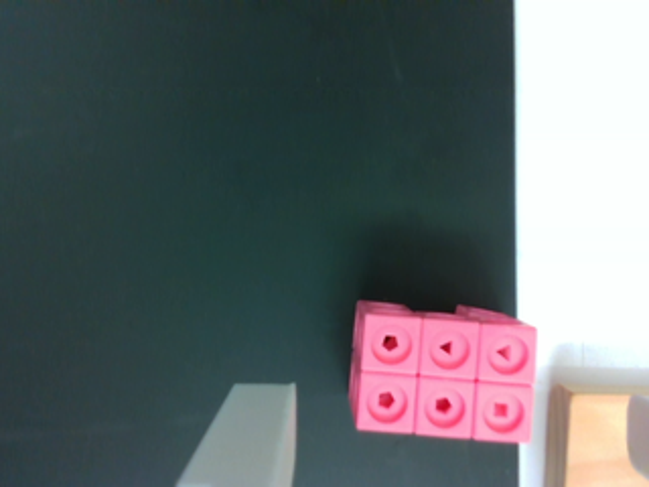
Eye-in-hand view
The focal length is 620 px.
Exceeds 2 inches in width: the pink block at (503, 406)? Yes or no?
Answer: no
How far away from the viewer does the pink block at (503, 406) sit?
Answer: 21.1 centimeters
